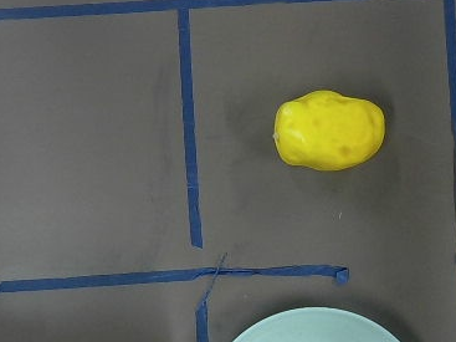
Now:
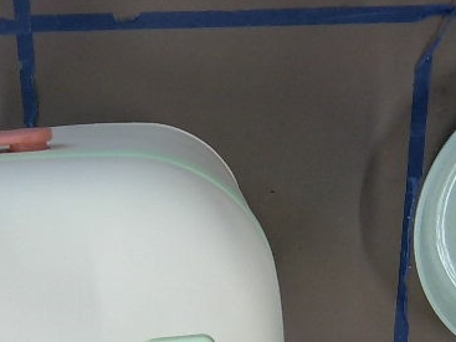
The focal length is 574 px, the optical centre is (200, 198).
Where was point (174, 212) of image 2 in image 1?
out of view
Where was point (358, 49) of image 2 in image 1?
[154, 299]
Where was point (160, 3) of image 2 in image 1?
[15, 275]
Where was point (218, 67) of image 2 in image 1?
[56, 316]
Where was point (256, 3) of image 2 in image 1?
[81, 272]
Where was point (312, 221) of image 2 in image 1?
out of view
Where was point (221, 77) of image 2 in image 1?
[59, 323]
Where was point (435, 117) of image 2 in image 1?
out of view
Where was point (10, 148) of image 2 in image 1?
out of view
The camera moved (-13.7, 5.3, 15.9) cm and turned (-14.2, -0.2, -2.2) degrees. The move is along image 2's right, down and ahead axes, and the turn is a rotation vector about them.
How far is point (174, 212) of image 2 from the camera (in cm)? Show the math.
Same point in image 1: out of view, so can't triangulate
Estimated depth ~ 20.0 cm
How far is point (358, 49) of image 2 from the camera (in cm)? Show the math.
Same point in image 1: (154, 299)
Lens distortion: small
Without the rotation = (154, 299) rotated by (14.2, 0.2, 2.2) degrees = (155, 154)
Disparity in x = 155 - 358 = -203 px
Pixels from centre = 155 - 200 = -45 px
Depth = (focal length * move right - pixels from centre * move ahead) / disparity = (574 * (-13.7) - (-45) * 15.9) / (-203) = (-7863.8 - (-715.5)) / (-203) = -7148.3 / (-203) = 35.2 cm
